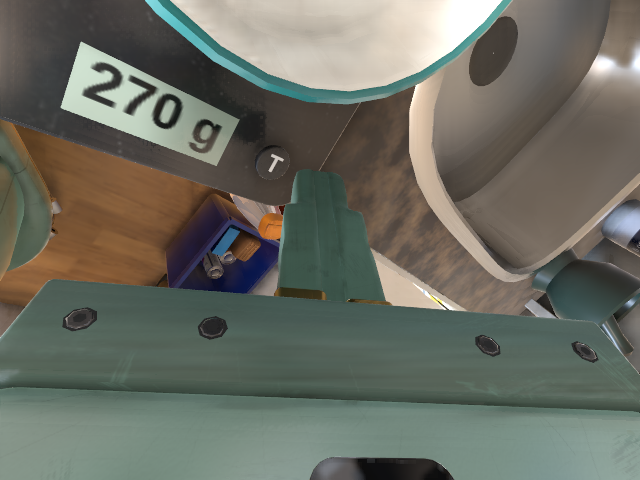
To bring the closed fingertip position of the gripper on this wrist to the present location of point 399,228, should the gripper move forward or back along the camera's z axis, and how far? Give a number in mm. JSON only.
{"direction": "forward", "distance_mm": 140}

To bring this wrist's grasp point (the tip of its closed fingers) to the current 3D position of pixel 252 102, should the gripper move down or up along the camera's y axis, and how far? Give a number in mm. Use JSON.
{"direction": "up", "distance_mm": 39}

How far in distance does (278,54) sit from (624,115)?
63.9 centimetres

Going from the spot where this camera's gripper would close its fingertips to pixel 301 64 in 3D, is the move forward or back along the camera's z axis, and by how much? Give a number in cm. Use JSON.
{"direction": "back", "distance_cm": 4.7}

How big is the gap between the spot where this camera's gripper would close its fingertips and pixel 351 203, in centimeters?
9.9

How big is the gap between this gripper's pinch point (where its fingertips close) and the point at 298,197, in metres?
0.03

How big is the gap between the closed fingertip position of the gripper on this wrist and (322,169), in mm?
69

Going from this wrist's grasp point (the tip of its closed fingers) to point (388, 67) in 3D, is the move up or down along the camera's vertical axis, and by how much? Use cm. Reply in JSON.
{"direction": "up", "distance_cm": 3.5}

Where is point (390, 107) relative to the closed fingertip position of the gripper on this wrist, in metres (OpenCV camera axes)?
(0.045, -0.060, 0.062)

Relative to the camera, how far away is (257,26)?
4.18 inches

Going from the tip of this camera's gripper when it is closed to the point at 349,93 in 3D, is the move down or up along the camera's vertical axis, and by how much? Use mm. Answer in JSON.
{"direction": "up", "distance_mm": 23}

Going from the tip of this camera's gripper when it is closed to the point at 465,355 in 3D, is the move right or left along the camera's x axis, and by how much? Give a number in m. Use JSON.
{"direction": "right", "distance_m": 0.028}

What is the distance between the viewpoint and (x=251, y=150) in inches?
6.57

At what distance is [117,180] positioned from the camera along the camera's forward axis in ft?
3.38

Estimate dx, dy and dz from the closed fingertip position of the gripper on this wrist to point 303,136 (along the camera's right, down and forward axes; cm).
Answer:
(-0.7, -3.1, 2.4)

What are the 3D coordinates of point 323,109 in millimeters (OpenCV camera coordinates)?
(2, -64, 172)

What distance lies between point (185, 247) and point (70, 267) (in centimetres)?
36.3

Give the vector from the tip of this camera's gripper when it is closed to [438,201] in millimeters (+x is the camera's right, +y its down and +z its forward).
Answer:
(100, -11, 139)

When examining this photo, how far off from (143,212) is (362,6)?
1157mm

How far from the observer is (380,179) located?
0.25 metres
